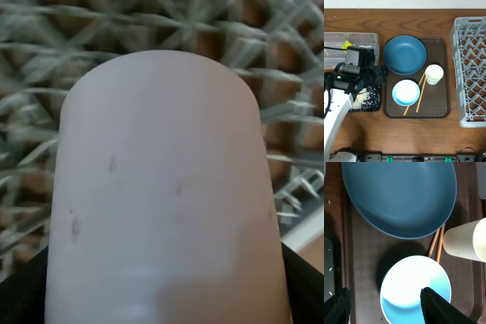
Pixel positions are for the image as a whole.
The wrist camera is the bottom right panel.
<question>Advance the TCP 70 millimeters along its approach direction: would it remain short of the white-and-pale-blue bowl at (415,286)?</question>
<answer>Yes</answer>
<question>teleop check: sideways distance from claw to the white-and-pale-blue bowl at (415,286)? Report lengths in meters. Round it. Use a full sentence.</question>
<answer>Laterally, the white-and-pale-blue bowl at (415,286) lies away from the gripper tips by 0.06 meters right.</answer>
